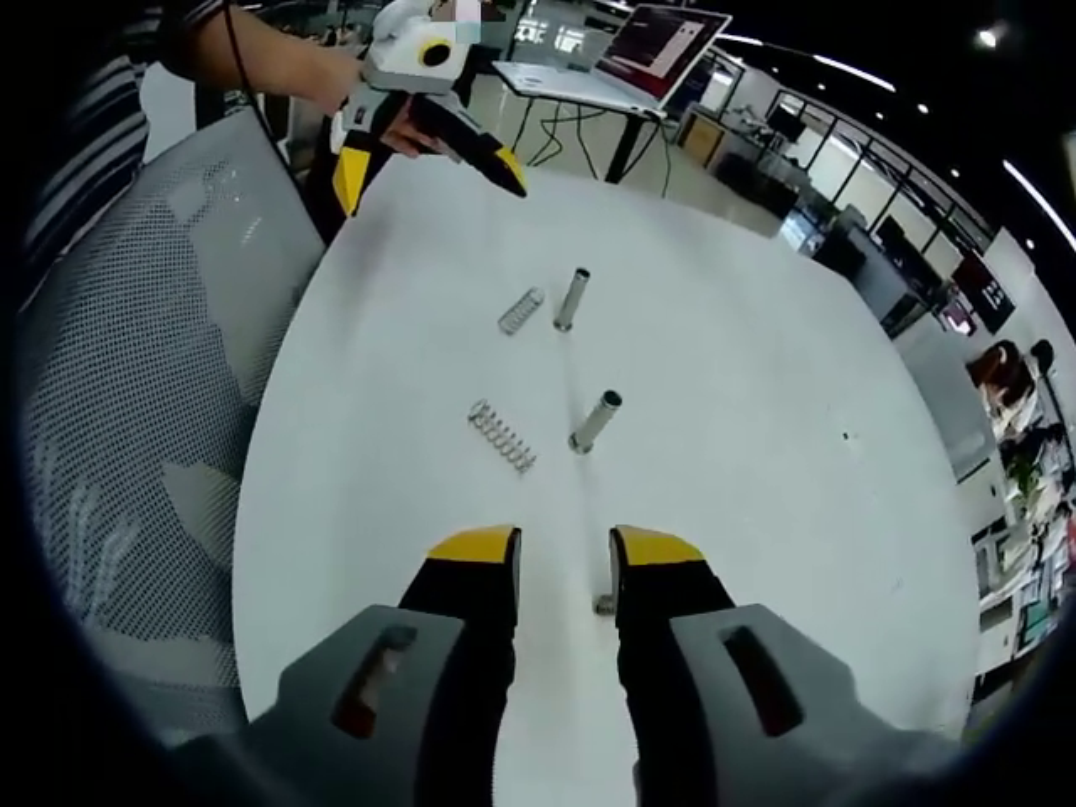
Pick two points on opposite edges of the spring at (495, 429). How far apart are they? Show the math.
True span ≈ 5.6 cm
Edge pixels: (474, 406), (529, 466)
Apparent span = √((529 - 474)² + (466 - 406)²) = 81 px
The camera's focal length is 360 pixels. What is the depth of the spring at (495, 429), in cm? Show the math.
Distance = focal length · true span / apparent span = 360 · 5.6 / 81 = 24.9 cm
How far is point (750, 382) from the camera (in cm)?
36.2
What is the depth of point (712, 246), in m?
0.56
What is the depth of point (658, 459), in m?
0.26
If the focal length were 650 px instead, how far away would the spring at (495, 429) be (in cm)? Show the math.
Distance = focal length · true span / apparent span = 650 · 5.6 / 81 = 44.9 cm
